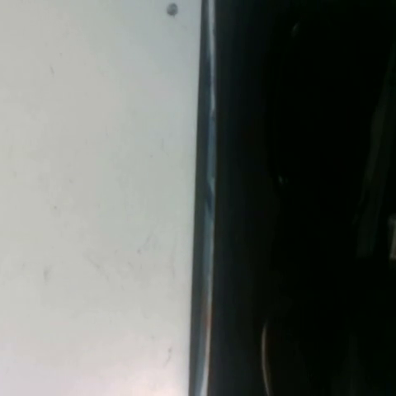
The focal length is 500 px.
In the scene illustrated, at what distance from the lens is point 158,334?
17.6 cm

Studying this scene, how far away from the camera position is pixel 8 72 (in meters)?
0.161

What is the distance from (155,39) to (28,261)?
0.281 ft

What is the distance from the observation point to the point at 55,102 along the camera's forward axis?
0.533 feet

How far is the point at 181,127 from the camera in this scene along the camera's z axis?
16.4 cm

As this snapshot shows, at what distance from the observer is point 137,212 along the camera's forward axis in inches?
6.64

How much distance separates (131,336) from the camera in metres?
0.176

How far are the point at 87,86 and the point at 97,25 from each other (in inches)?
0.74

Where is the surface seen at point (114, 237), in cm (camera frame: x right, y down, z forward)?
(-2.9, 1.3, 17.0)

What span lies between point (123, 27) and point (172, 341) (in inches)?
4.20

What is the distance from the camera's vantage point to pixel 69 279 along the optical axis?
6.80 inches

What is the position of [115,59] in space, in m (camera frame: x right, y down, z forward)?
(-0.026, -0.044, 0.160)

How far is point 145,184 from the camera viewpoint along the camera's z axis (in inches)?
6.57

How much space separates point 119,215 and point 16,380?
0.071 m

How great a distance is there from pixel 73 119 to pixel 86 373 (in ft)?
0.294

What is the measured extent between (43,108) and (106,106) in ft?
0.068

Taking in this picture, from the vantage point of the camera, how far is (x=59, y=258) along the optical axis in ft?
0.563

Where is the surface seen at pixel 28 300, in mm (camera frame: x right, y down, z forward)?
(-59, 36, 174)
